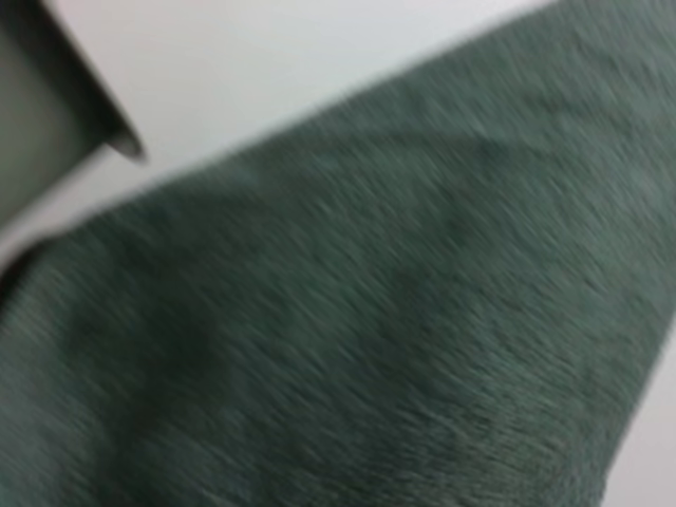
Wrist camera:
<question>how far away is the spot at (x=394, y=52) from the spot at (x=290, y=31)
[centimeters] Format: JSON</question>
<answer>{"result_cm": 9.8}</answer>
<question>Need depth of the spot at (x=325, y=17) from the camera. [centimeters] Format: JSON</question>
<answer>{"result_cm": 48.1}</answer>
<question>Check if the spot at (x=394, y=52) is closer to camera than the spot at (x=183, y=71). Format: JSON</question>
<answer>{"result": false}</answer>
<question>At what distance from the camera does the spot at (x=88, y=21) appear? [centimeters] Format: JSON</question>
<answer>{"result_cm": 39.2}</answer>
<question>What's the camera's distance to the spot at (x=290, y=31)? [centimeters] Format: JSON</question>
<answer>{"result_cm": 46.9}</answer>
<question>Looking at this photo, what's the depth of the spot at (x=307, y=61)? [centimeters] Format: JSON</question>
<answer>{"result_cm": 48.5}</answer>
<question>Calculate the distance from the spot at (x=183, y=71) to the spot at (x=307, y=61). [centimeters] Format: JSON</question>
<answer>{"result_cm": 9.9}</answer>
